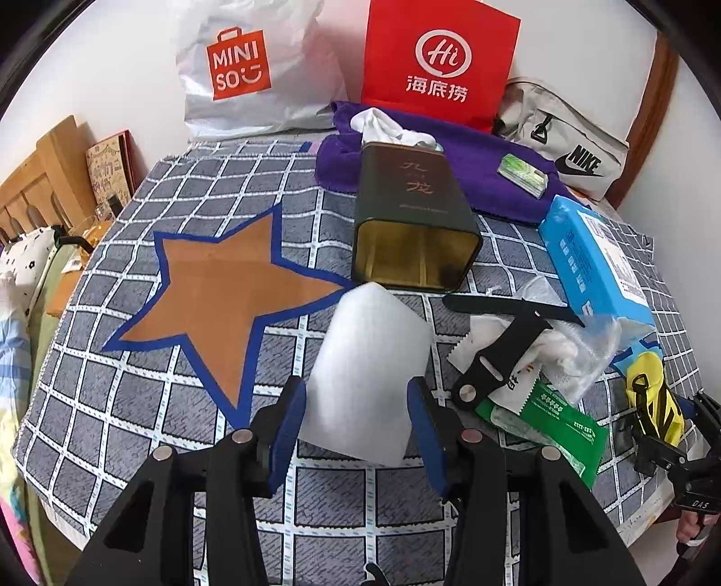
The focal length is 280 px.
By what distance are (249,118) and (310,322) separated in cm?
32.4

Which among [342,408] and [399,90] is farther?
[399,90]

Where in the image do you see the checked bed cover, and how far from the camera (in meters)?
[134,405], 0.128 meters

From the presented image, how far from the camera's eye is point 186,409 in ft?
0.447

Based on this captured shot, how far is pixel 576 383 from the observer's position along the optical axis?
0.164m

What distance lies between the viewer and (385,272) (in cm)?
18.7

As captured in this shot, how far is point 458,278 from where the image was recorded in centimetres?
18.8

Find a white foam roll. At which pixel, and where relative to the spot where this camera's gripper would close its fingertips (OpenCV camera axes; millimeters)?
[370, 360], offset (6, -17, -25)

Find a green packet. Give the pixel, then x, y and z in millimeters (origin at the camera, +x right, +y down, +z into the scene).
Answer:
[540,428], at (122, 75, 141)

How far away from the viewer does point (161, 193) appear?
0.243m

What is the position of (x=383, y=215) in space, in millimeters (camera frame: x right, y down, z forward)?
(16, -56, 150)

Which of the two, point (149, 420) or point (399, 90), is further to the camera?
point (399, 90)

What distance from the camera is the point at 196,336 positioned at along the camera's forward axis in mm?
162

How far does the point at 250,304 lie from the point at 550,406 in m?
0.224

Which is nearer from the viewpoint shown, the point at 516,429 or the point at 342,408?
the point at 342,408

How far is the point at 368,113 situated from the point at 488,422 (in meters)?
0.340

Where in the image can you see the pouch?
(649, 392)

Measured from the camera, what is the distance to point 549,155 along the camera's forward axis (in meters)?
0.349

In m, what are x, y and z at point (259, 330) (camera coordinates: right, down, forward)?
(-0.061, 0.011, 0.169)

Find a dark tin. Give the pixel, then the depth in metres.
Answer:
(415,225), 0.150 metres

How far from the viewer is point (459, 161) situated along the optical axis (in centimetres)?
33.1

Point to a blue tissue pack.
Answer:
(594, 266)

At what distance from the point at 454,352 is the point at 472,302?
47mm
